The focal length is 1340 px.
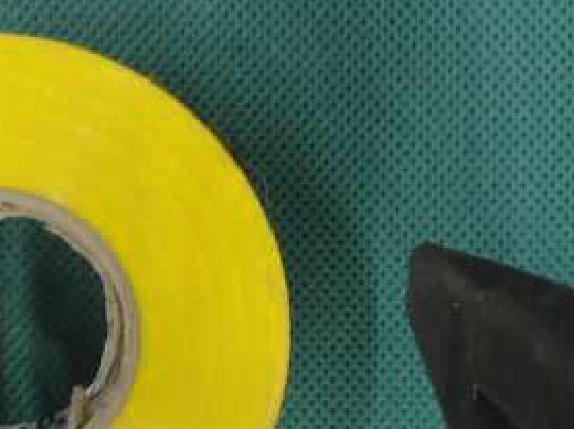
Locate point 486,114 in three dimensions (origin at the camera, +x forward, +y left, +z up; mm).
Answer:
(183, -27, 13)

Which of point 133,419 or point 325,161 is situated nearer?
point 133,419

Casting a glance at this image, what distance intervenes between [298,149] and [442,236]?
2.3 centimetres

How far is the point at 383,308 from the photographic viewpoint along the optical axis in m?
0.184

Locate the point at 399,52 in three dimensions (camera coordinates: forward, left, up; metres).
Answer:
(0.181, -0.015, 0.022)

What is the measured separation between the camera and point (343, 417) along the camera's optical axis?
0.184 m

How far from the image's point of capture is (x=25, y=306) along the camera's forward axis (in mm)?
178

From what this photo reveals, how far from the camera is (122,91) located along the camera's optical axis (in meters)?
0.156

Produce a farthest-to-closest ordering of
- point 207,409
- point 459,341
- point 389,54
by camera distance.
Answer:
point 389,54 → point 207,409 → point 459,341

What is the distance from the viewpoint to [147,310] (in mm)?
158

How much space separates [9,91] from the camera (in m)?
0.154

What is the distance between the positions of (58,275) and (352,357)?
41mm

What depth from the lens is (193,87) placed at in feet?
0.586

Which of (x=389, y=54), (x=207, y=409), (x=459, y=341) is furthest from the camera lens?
(x=389, y=54)

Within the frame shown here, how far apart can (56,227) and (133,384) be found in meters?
0.021

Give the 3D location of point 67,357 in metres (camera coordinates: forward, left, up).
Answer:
(0.179, 0.030, -0.019)

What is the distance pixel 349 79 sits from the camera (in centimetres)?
18.1

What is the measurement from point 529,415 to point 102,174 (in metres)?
0.062

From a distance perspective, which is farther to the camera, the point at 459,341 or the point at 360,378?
the point at 360,378

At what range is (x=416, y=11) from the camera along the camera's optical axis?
0.181 metres

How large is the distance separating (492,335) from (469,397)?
0.040 ft

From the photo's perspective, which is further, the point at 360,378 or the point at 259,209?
the point at 360,378
